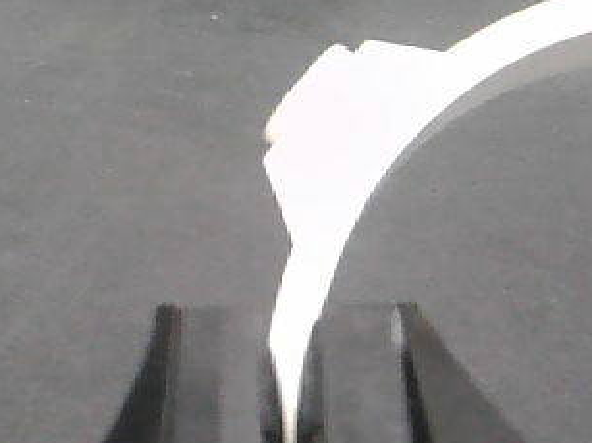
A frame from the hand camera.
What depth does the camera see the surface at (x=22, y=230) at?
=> 66.3 centimetres
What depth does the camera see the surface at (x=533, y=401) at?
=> 52.2 centimetres
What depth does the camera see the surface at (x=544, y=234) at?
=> 63.7 centimetres
